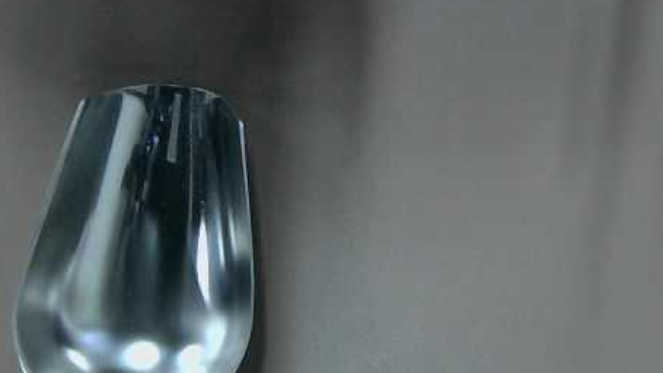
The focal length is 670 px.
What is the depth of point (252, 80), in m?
0.308
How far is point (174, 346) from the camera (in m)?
0.294
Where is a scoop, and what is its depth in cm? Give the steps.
Pixel: (133, 324)
Edge pixels: (19, 288), (243, 353)
Size in pixels = sqrt((243 - 19)^2 + (353 - 288)^2) = 233 px
True size ≈ 9.7 cm
Distance = focal length * true size / size in pixels = 670 * 9.7 / 233 = 27.9 cm
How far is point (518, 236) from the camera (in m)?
0.322
